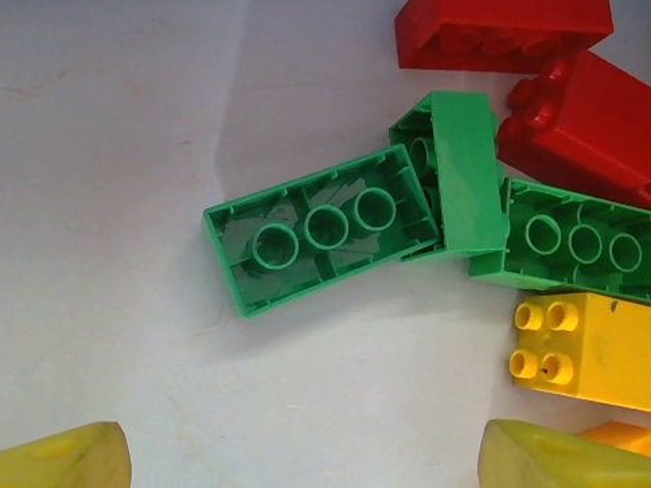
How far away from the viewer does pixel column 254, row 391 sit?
161 millimeters

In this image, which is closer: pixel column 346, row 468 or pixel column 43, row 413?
Pixel column 43, row 413

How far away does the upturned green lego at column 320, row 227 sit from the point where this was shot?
158 millimeters

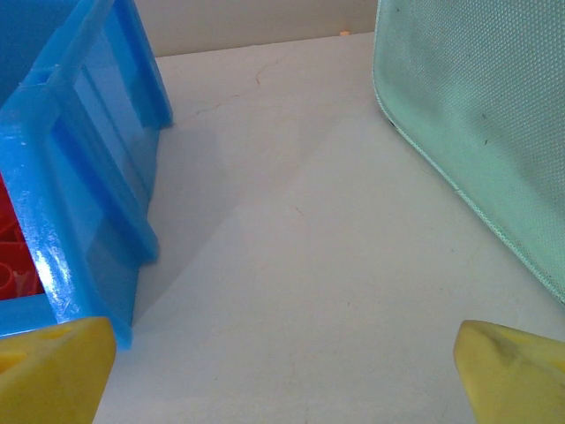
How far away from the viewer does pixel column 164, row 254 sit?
205 millimeters

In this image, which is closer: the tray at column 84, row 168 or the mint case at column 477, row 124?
The tray

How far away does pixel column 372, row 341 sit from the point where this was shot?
162 millimeters

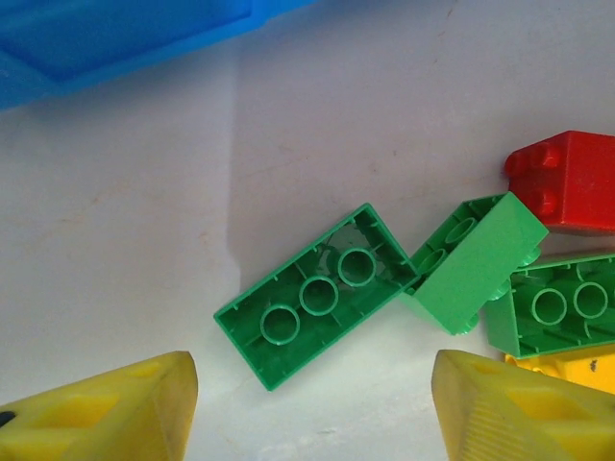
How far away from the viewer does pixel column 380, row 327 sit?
149 millimeters

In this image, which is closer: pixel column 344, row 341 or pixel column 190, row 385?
Pixel column 190, row 385

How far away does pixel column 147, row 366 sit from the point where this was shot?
83 millimeters

